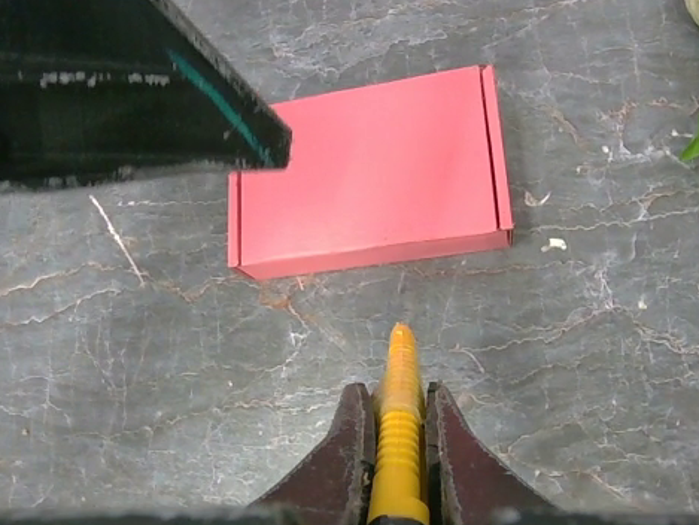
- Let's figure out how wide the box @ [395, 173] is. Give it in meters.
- roughly 0.082m
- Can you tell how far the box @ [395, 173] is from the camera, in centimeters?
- 25.9cm from the camera.
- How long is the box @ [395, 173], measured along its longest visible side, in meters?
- It's about 0.128m long.
